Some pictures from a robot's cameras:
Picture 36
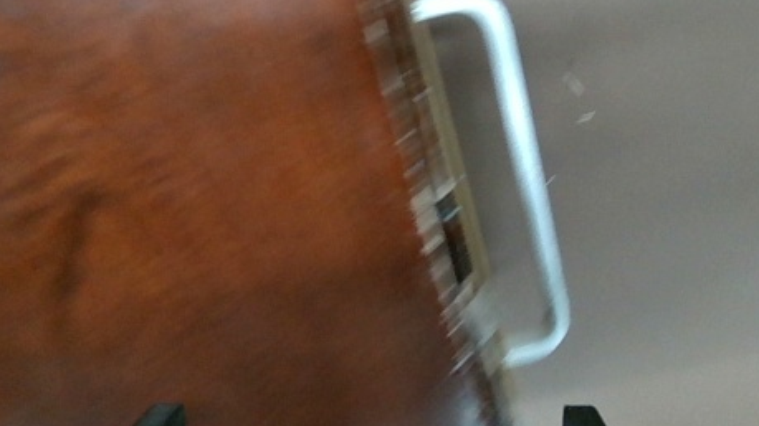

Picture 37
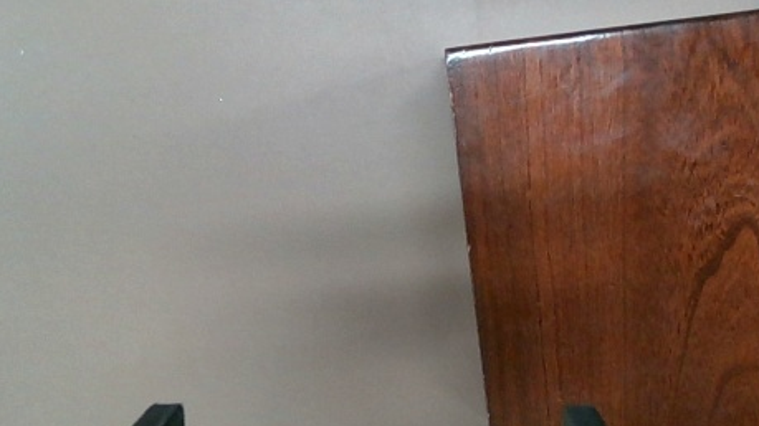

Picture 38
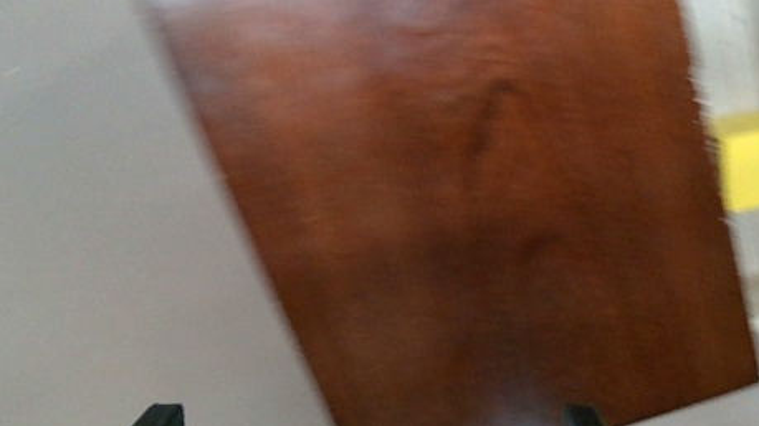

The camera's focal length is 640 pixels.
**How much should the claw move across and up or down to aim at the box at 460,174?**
right 3 centimetres, then up 5 centimetres

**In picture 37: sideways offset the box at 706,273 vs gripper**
right 18 centimetres

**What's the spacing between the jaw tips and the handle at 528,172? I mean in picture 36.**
approx. 28 centimetres

